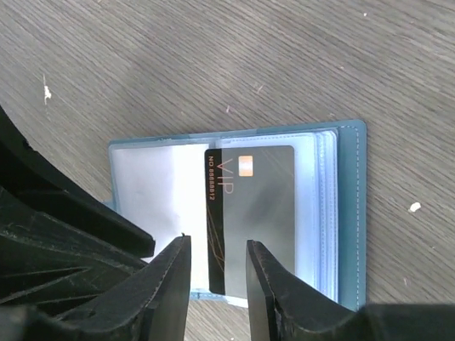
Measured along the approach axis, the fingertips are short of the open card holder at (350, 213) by 3.3 centimetres.
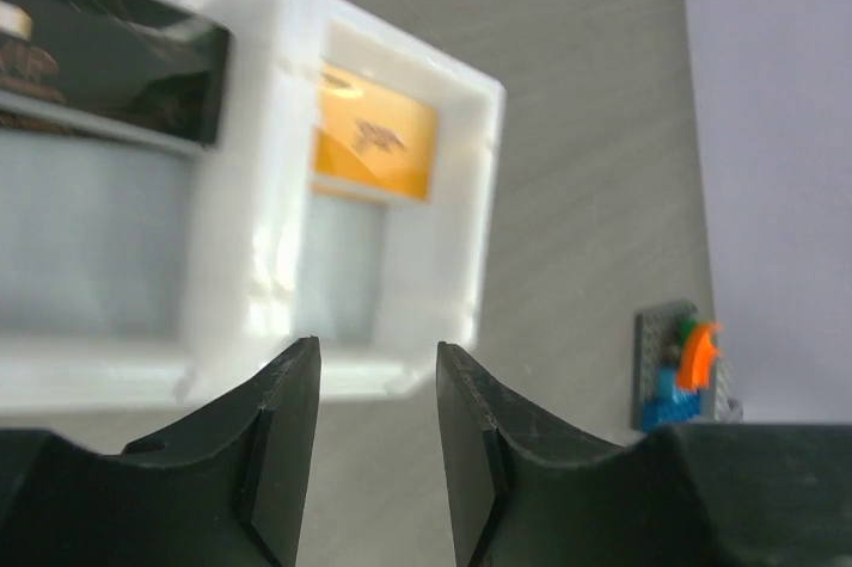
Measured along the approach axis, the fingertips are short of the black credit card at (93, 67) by 10.8 centimetres.
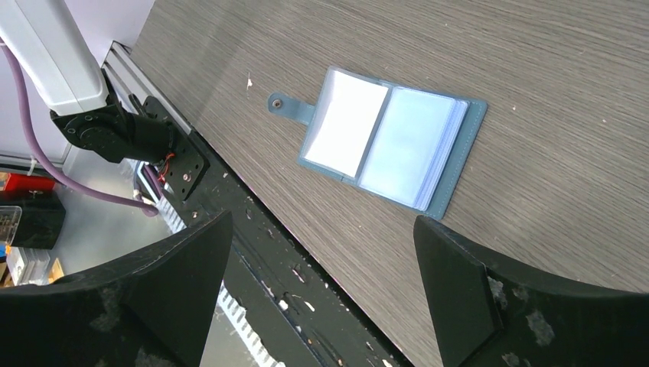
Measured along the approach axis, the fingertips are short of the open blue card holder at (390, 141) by 13.3 centimetres.
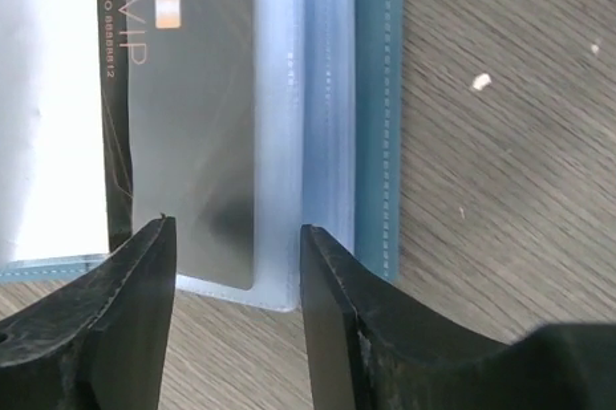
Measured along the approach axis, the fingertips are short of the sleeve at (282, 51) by 3.5 centimetres.
